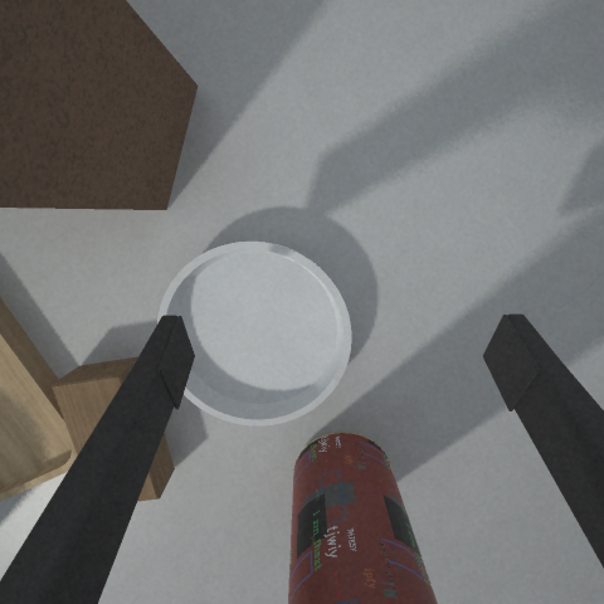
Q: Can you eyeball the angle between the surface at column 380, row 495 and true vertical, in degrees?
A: 0
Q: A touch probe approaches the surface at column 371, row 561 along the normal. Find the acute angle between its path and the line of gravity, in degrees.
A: 90
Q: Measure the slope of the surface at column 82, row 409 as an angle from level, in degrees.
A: 0
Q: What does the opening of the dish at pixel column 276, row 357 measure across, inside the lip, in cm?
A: 8.3
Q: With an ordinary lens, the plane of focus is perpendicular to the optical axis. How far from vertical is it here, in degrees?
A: 76
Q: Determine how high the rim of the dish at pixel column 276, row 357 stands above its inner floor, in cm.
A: 1.1
